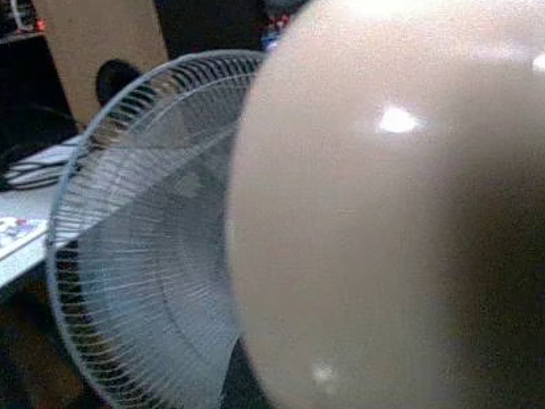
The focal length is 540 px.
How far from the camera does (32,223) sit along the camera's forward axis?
682mm

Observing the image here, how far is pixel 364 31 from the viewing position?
6.7cm

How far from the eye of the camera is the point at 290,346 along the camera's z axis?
7.4cm

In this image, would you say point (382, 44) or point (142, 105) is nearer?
point (382, 44)

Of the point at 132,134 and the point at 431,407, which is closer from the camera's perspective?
the point at 431,407

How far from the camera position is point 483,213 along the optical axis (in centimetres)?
5.9

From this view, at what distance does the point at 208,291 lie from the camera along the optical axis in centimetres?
60.3

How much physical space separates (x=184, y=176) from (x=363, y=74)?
56.4 centimetres

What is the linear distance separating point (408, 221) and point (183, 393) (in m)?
0.595

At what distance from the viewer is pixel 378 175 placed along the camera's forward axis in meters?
0.060

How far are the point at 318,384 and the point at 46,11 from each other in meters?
0.913

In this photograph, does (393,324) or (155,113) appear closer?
(393,324)

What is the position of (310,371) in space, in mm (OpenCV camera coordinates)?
(5, 22, 73)

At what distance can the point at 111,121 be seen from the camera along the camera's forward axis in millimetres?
605

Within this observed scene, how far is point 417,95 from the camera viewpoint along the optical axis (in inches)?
2.32

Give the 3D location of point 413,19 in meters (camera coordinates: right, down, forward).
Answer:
(0.017, -0.022, 0.063)

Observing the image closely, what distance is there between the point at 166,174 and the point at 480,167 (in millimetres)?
571

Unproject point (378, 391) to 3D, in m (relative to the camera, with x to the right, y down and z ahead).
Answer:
(0.013, 0.024, 0.068)

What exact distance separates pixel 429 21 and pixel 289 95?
21 millimetres

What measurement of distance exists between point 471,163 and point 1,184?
877 mm

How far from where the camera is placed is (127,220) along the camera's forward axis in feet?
1.929
